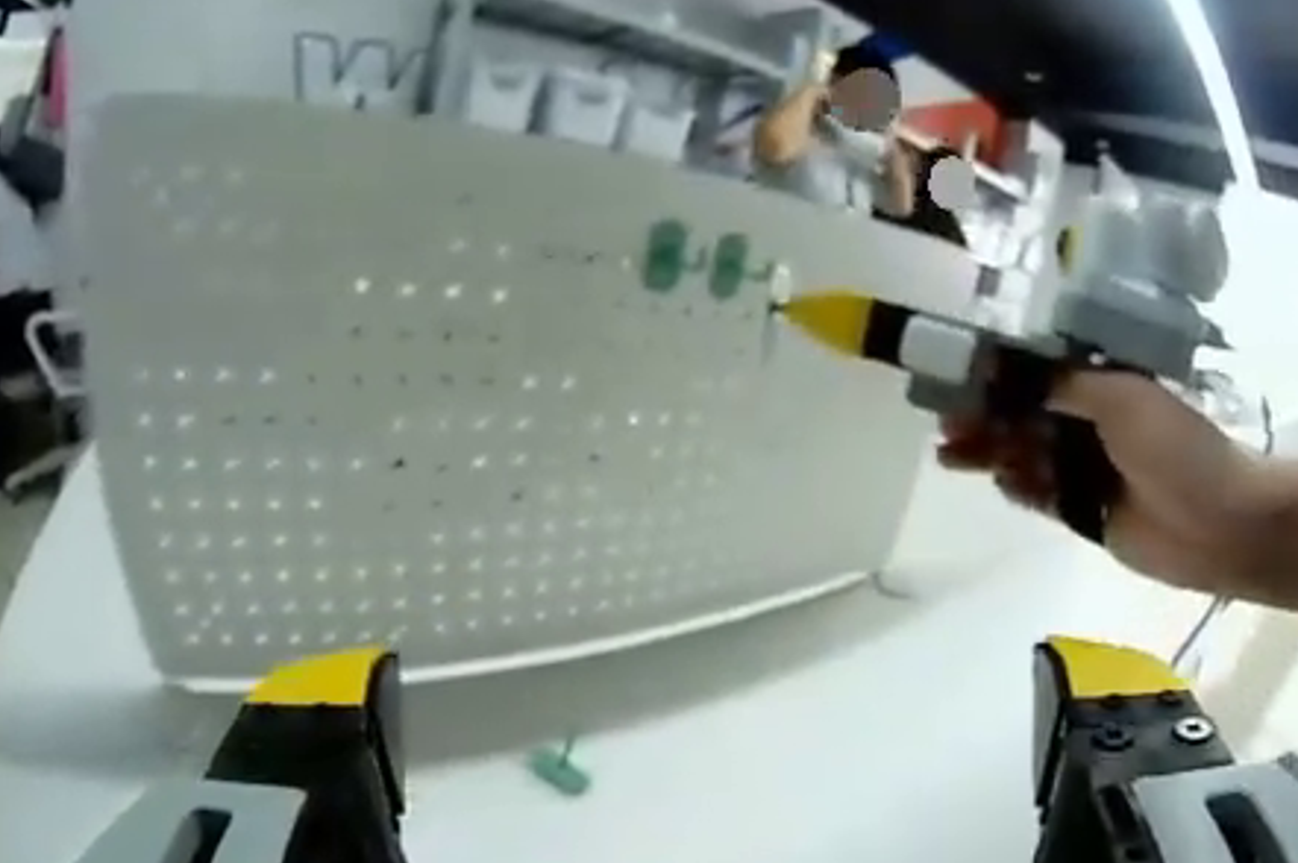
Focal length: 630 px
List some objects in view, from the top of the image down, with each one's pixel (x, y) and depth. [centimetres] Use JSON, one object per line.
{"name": "white storage bin", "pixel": [500, 95], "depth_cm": 198.3}
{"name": "white storage bin", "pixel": [577, 107], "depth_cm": 212.2}
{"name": "white storage bin", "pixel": [659, 133], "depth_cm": 237.0}
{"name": "green plastic peg", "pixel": [665, 259], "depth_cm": 38.9}
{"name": "green plastic peg", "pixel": [729, 268], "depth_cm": 42.0}
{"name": "white pegboard", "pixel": [415, 386], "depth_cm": 32.2}
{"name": "green plastic peg", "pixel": [556, 767], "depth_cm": 33.4}

